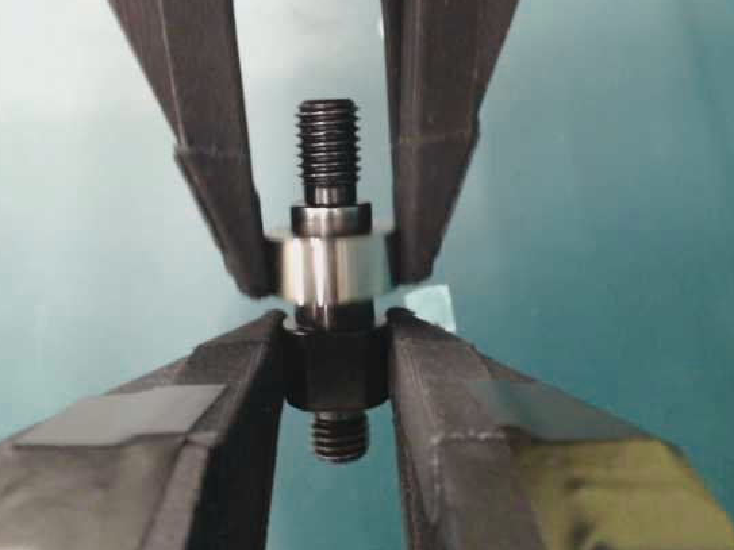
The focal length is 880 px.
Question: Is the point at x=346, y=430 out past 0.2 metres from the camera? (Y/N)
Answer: N.

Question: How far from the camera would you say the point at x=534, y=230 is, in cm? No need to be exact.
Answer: 23 centimetres.

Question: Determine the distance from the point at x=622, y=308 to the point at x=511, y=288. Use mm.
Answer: 27 millimetres.

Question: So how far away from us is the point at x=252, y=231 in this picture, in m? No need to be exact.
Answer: 0.14 metres.

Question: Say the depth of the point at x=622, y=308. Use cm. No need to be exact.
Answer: 22 centimetres.

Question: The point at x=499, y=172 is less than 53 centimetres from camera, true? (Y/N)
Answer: Y.

